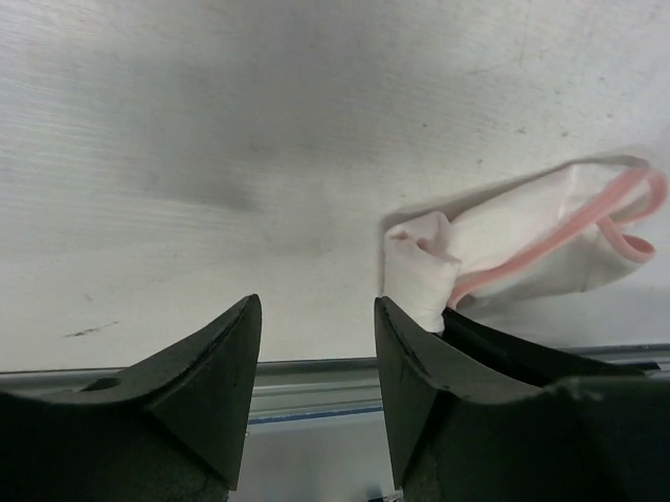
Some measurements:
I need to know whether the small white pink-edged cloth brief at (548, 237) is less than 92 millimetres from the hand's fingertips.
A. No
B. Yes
A. No
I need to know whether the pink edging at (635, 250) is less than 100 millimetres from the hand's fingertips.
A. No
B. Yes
A. No
